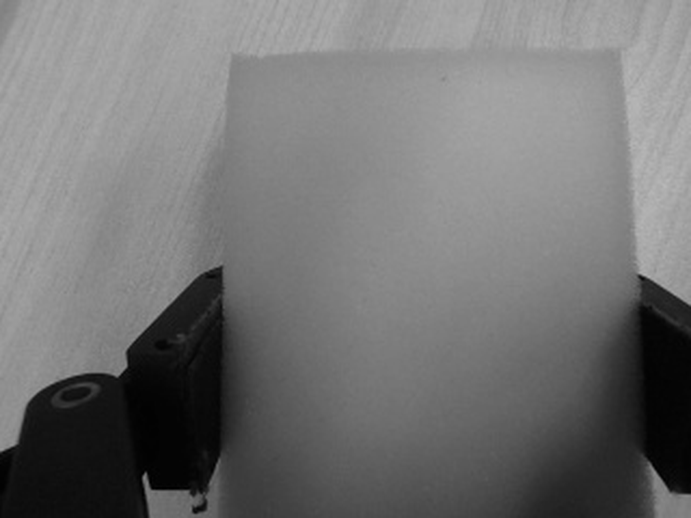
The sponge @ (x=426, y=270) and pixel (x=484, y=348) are 1.5 centimeters apart.
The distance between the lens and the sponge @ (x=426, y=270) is 7.4 centimeters.
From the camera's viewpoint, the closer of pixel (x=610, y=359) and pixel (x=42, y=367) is pixel (x=610, y=359).
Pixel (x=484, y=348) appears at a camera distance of 7.2 centimeters.
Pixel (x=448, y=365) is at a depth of 7.2 centimeters.
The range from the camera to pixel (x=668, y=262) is 11.1 centimeters.
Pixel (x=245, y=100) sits 8.1 centimeters from the camera.
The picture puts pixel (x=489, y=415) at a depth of 7.2 centimeters.
